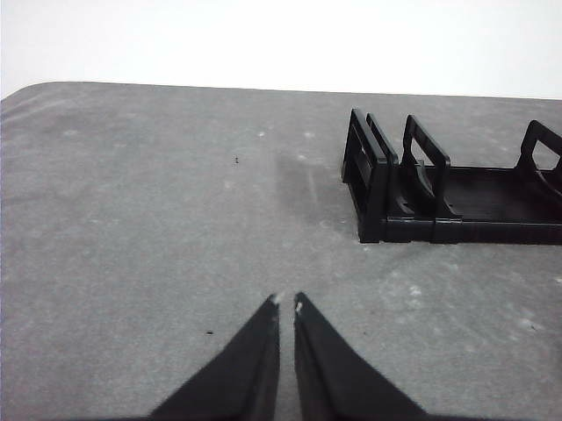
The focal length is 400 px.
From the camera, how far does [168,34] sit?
2.156ft

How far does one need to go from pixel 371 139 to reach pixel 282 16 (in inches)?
16.14

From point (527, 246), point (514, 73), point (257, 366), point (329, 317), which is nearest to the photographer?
point (257, 366)

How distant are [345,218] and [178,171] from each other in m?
0.19

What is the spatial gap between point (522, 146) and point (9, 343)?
480 mm

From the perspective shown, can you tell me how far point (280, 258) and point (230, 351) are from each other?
9.15 inches

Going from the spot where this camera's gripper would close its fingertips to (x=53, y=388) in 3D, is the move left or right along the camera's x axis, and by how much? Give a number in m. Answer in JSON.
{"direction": "left", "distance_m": 0.129}

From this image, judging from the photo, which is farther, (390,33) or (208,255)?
(390,33)

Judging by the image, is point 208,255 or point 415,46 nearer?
point 208,255

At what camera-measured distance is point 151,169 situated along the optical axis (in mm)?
433

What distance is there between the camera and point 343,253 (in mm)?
330

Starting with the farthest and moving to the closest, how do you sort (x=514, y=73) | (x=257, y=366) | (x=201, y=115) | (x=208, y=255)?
1. (x=514, y=73)
2. (x=201, y=115)
3. (x=208, y=255)
4. (x=257, y=366)

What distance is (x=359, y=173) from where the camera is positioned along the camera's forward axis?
1.245 feet

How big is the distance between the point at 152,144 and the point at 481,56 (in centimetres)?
57.8

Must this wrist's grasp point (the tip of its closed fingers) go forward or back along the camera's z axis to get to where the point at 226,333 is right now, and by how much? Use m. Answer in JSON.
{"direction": "forward", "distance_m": 0.132}

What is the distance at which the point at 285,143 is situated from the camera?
1.683 ft

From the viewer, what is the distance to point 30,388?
217mm

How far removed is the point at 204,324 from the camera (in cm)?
26.1

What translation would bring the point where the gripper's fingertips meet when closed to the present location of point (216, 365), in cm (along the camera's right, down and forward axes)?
(-1.6, 0.2, -4.0)

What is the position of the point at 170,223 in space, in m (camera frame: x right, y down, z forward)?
(-0.103, 0.011, 0.352)

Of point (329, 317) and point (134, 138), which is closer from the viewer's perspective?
point (329, 317)

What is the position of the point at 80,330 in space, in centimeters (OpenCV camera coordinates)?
(-13.0, 7.5, 25.2)

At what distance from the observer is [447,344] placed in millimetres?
258

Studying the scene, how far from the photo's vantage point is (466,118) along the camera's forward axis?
626mm

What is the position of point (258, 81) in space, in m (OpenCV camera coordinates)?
(-0.051, -0.229, 0.703)

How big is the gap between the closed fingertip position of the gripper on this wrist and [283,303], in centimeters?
16.0

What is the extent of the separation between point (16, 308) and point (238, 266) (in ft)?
0.49
